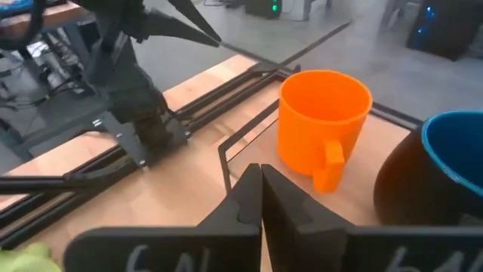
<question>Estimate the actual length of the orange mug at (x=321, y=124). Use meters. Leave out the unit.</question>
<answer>0.114</answer>
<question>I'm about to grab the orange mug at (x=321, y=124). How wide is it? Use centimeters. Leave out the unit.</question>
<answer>8.0</answer>
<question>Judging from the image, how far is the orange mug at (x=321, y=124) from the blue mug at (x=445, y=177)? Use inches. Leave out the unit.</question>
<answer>3.6</answer>
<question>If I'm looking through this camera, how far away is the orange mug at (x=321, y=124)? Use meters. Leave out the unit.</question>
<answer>0.210</answer>
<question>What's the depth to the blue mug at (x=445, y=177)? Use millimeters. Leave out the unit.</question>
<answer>147</answer>
